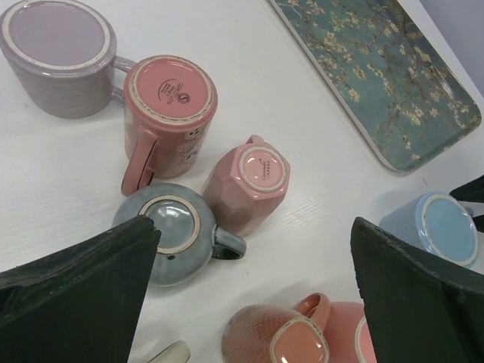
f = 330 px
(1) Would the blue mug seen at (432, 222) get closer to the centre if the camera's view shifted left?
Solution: No
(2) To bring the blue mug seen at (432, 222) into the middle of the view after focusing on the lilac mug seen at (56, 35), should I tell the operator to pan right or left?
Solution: Right
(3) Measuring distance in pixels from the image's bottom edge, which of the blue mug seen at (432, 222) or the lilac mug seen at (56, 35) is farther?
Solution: The lilac mug
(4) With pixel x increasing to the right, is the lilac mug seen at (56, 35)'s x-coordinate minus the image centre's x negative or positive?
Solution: Negative
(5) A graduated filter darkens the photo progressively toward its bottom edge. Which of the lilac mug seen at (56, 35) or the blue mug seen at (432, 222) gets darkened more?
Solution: The blue mug
